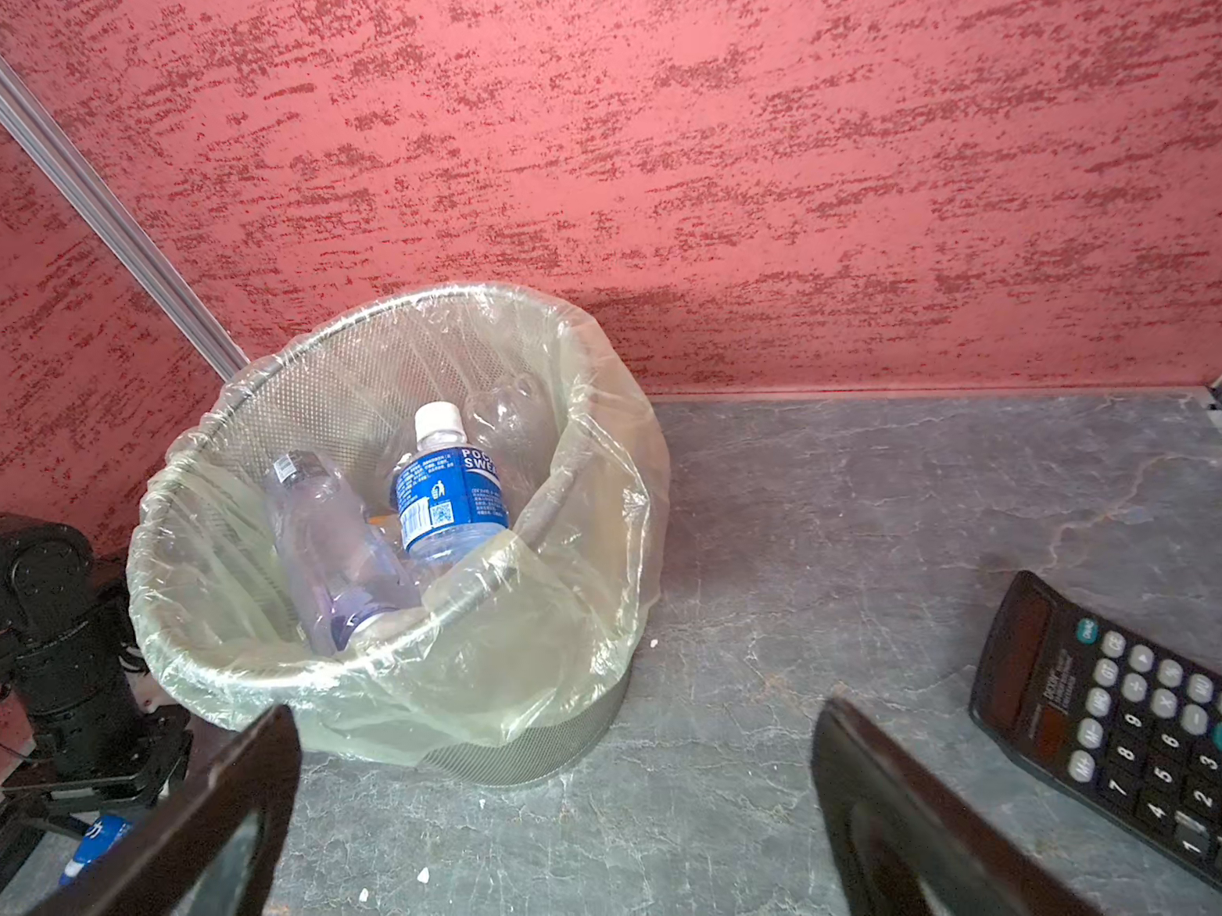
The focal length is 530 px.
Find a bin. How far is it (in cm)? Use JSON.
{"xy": [492, 692], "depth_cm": 21.8}
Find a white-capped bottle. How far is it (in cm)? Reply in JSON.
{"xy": [450, 503], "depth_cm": 29.7}
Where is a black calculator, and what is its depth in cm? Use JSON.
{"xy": [1112, 715], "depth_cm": 33.1}
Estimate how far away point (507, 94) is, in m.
0.461
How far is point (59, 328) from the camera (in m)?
0.650
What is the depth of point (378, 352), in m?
0.399
